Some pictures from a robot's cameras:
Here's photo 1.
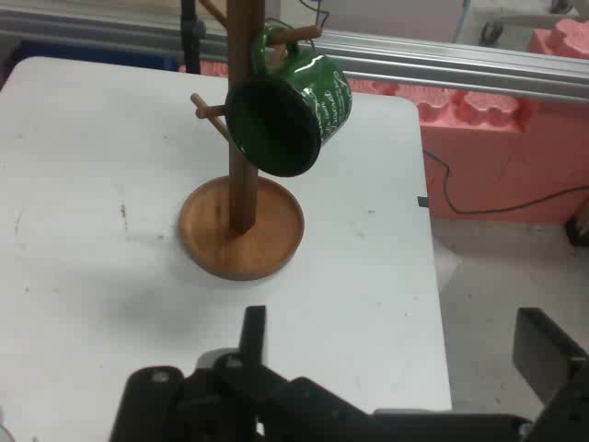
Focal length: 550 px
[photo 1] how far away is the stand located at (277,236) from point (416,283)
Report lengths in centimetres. About 17.3cm apart.
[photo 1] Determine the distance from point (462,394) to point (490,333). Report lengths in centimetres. Looks like 16.9cm.
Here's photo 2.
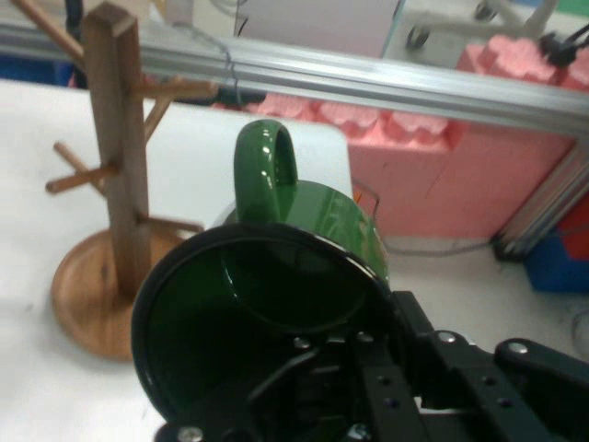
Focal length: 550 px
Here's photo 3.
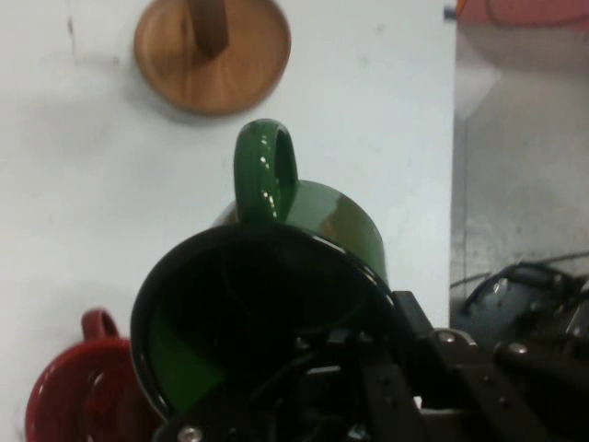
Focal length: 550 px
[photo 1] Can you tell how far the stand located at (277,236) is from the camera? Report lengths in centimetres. 66.0cm or so.
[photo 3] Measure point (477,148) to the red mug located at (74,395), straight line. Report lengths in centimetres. Around 98.0cm.
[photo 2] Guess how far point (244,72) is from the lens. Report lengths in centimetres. 88.6cm.
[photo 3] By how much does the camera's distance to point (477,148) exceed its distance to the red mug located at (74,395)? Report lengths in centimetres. About 75.9cm.
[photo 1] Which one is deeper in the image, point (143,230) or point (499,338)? The more distant is point (499,338).
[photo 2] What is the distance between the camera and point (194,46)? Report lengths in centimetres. Somewhere near 88.1cm.
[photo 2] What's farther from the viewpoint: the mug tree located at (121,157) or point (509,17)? The farther one is point (509,17).
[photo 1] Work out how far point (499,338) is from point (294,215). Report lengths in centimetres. Around 81.3cm, point to point.
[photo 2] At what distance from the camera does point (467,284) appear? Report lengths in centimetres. Close to 137.9cm.
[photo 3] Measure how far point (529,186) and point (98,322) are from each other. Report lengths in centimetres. roughly 98.3cm
